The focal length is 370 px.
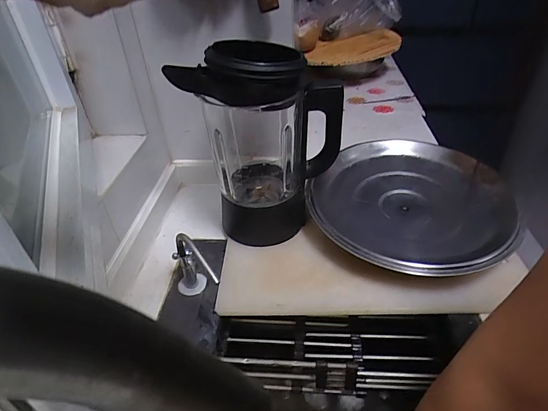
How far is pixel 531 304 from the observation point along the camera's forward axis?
11.69 inches

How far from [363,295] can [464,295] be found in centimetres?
14.0

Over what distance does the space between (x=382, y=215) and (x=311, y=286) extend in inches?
7.07

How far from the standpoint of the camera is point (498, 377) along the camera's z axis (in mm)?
303

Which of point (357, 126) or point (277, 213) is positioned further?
point (357, 126)

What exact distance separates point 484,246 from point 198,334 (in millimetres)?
415

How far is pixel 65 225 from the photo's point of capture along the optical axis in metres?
0.349

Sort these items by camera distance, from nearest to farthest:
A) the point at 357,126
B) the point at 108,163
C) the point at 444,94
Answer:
1. the point at 108,163
2. the point at 357,126
3. the point at 444,94

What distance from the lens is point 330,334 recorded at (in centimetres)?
57.9

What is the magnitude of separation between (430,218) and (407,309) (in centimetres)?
17.7

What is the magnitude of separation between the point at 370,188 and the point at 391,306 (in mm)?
231

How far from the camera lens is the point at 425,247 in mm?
553

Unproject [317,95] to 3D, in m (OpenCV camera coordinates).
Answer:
(0.058, -0.149, 0.499)

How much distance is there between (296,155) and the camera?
0.556 meters

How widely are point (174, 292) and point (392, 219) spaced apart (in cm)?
36.9

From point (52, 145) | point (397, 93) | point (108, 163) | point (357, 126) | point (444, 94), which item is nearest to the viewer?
point (52, 145)

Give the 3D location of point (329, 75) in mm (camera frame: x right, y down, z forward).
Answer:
(146, -340, 967)

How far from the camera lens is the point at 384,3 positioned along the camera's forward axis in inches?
38.14

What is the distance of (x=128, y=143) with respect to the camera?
67.2 centimetres

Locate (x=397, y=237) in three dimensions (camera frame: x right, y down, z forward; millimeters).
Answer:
(193, 50, 574)

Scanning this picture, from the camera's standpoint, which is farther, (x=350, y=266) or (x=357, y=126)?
(x=357, y=126)

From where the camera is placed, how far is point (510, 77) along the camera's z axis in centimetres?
140.3

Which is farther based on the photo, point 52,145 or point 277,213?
point 277,213
